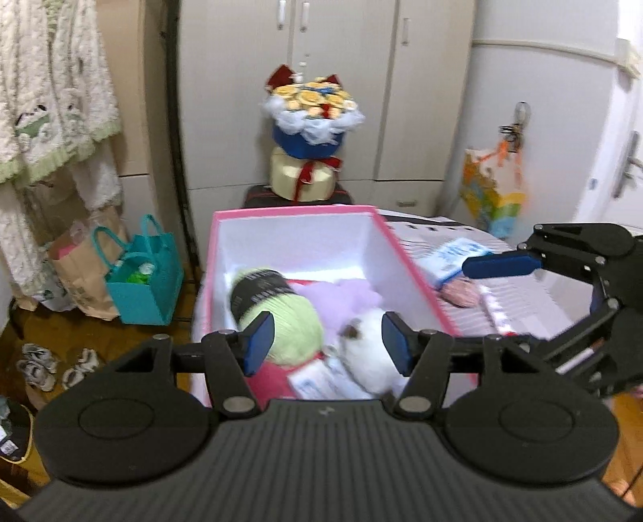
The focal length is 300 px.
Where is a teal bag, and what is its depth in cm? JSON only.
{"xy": [150, 303], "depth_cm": 81.4}
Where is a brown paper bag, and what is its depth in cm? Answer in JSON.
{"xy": [81, 270], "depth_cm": 75.0}
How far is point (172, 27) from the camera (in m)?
0.713
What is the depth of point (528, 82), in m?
0.698
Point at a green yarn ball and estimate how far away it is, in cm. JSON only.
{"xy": [297, 341], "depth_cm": 27.2}
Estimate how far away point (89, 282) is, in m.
0.778
